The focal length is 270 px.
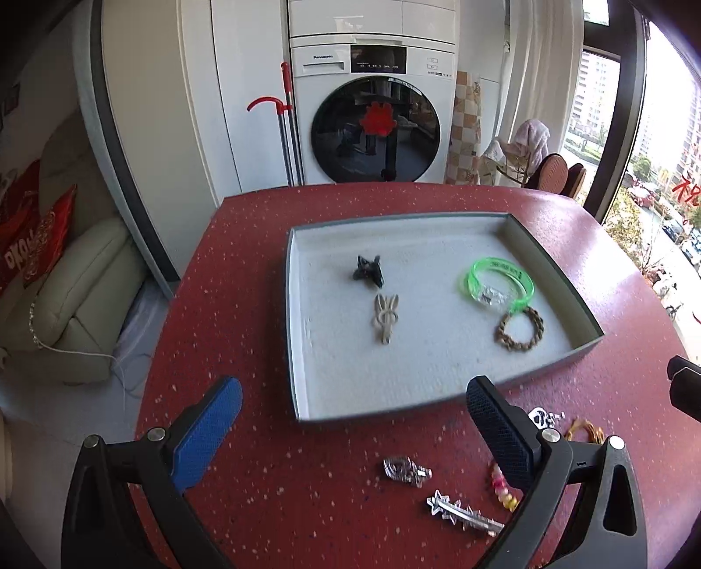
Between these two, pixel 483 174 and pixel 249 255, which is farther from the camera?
pixel 483 174

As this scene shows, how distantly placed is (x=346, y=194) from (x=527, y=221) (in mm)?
305

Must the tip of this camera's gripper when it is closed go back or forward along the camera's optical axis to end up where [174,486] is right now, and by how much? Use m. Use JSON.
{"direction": "back", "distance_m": 0.087}

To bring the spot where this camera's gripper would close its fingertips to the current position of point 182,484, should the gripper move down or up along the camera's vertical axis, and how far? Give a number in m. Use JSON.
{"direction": "down", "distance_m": 0.019}

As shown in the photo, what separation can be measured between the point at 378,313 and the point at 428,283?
0.224ft

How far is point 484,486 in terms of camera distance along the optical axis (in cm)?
14.5

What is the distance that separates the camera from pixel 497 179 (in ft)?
2.619

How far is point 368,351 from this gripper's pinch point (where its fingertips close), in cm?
9.3

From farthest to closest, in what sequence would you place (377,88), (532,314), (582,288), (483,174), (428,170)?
(428,170), (483,174), (377,88), (582,288), (532,314)

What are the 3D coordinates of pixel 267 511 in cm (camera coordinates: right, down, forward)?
(-6.1, 14.9, 14.0)

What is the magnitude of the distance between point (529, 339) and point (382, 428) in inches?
6.44

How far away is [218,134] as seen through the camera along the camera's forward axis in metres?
0.692

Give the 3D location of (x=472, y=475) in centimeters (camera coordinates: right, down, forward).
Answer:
(8.6, 12.8, 15.2)

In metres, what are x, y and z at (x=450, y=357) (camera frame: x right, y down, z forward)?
(0.082, 0.049, 0.215)

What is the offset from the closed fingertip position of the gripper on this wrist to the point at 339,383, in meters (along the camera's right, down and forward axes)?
(-0.011, 0.032, 0.075)

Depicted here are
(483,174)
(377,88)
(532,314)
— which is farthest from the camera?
(483,174)

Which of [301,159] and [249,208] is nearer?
[249,208]

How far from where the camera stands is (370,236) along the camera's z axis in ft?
1.017

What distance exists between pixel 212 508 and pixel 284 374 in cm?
13.1

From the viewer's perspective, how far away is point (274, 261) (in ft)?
1.014

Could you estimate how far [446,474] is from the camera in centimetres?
15.5

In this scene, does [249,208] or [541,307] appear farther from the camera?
[249,208]

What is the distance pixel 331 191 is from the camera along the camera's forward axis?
418mm

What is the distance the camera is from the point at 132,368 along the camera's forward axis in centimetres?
77.1

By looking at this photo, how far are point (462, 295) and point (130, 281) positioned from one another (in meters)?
1.064

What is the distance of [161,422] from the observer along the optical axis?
0.178 metres

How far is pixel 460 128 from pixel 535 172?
0.452 meters
